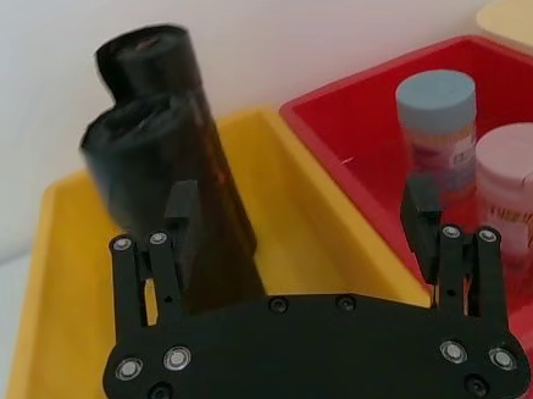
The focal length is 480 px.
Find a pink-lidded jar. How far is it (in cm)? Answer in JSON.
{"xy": [529, 161], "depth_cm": 22.5}
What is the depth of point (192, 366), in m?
0.105
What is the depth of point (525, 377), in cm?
10.3
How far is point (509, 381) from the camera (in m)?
0.102
